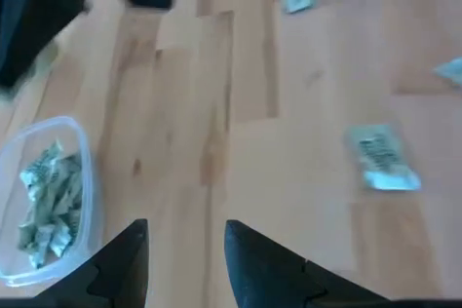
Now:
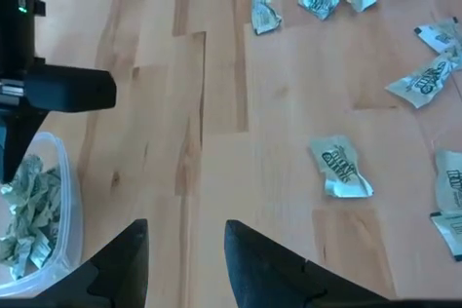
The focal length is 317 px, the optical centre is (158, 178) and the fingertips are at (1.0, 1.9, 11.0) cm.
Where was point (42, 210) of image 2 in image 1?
[62, 196]
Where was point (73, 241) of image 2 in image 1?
[95, 229]
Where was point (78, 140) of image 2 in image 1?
[98, 125]
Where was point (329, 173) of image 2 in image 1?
[368, 163]
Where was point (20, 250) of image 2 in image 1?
[40, 237]
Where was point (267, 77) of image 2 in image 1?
[299, 60]
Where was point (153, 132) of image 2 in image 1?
[176, 118]
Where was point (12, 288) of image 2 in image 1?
[32, 277]
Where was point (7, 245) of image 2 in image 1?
[26, 232]
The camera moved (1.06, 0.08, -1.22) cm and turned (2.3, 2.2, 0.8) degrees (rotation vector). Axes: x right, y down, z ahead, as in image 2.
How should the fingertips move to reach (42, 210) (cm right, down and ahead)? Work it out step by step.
Same point in image 1: (62, 196)
Lens distortion: small
Corrected for the turn = (62, 196) rotated by (-2.3, -2.2, -0.8) degrees = (49, 211)
Parallax in x = 49 - 42 = 7 px, too small to triangulate
Depth by eye ≈ 28.4 cm
Right of the camera = (x - centre x) * depth / focal length = (42 - 158) * 28.4 / 317 = -10.4 cm
Down from the camera = (y - centre y) * depth / focal length = (210 - 178) * 28.4 / 317 = 2.9 cm
Offset = (right, down, depth) - fingertips = (-10.4, 2.9, 28.4) - (1.0, 1.9, 11.0) = (-11.4, 1.0, 17.4) cm
Is that point where the fingertips would close? no
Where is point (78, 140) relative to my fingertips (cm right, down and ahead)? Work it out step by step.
Same point in image 1: (98, 125)
Lens distortion: small
Corrected for the turn = (98, 125) rotated by (-2.3, -2.2, -0.8) degrees = (85, 139)
Parallax in x = 85 - 78 = 7 px, too small to triangulate
Depth by eye ≈ 35.0 cm
Right of the camera = (x - centre x) * depth / focal length = (78 - 158) * 35.0 / 317 = -8.8 cm
Down from the camera = (y - centre y) * depth / focal length = (140 - 178) * 35.0 / 317 = -4.2 cm
Offset = (right, down, depth) - fingertips = (-8.8, -4.2, 35.0) - (1.0, 1.9, 11.0) = (-9.8, -6.1, 24.0) cm
Is that point where the fingertips would close? no
